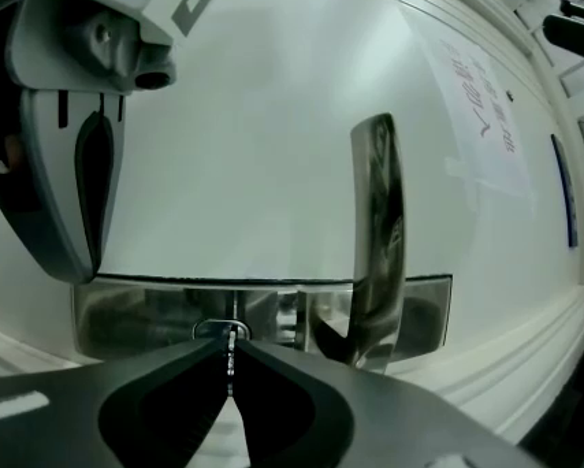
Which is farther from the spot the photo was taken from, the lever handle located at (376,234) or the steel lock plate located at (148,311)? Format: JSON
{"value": "steel lock plate"}

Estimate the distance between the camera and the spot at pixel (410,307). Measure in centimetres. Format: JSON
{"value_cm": 16.2}

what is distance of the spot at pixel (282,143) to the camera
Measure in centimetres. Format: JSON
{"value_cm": 15.7}

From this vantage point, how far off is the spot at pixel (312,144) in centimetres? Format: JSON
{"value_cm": 16.2}

